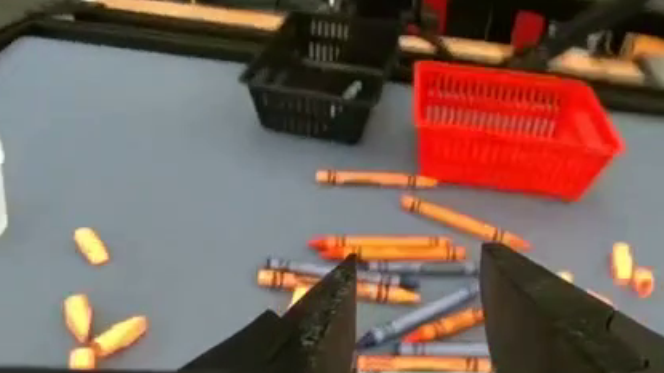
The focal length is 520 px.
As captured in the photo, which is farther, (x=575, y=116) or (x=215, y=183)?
(x=575, y=116)

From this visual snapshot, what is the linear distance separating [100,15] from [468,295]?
1.749 ft

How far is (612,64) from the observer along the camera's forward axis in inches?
25.06

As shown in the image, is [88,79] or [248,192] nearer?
[248,192]

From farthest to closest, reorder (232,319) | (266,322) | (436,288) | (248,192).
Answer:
(248,192)
(436,288)
(232,319)
(266,322)

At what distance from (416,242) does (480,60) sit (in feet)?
1.062

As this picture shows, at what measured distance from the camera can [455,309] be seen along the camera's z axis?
0.966ft

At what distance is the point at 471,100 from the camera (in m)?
0.460

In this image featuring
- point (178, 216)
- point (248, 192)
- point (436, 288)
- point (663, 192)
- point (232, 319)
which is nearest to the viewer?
point (232, 319)

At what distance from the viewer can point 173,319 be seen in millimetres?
278

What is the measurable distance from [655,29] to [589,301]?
830 millimetres

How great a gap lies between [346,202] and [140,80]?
0.844 feet

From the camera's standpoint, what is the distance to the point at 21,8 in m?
2.966

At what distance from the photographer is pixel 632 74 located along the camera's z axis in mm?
608

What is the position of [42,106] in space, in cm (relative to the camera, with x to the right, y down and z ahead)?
(-24.4, -6.8, 44.8)

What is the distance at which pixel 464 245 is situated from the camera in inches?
13.41

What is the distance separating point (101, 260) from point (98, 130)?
156 millimetres

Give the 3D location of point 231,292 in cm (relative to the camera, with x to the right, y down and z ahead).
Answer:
(-5.6, 5.9, 29.6)

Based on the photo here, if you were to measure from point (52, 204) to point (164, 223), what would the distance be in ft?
0.249

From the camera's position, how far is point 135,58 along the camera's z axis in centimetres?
53.8

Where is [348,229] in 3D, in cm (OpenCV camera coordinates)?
(1.1, 2.9, 34.7)

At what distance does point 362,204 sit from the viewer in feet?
1.217

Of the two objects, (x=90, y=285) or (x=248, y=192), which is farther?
(x=248, y=192)
